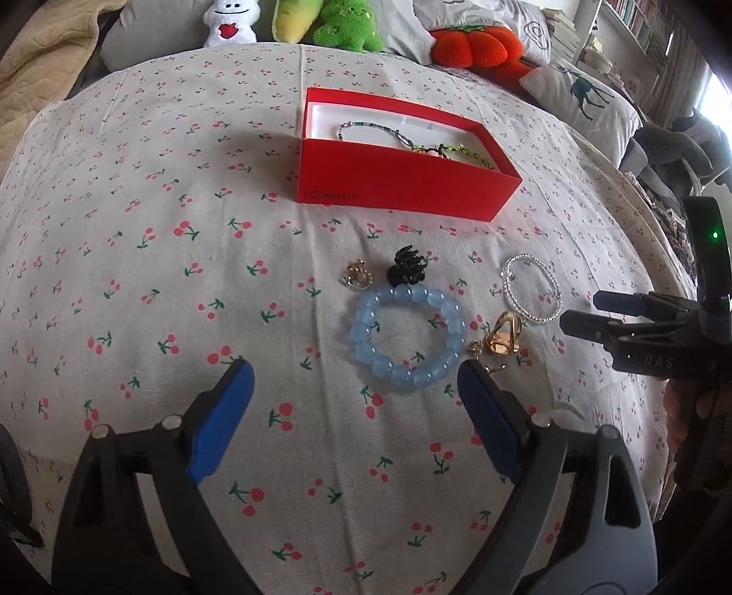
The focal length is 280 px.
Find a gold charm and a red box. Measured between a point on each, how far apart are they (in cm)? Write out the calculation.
Gold charm: at (357, 278), depth ~ 17.0 cm
Red box: at (357, 174), depth ~ 18.2 cm
Difference in the image plane ~ 7.1 cm
Depth difference = 18.2 - 17.0 = 1.2 cm
Total distance = sqrt(difference in the image plane**2 + depth difference**2) = sqrt(7.1**2 + 1.2**2) = 7.2 cm
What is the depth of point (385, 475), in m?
0.11
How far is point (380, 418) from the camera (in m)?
0.13
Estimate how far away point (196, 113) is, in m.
0.24
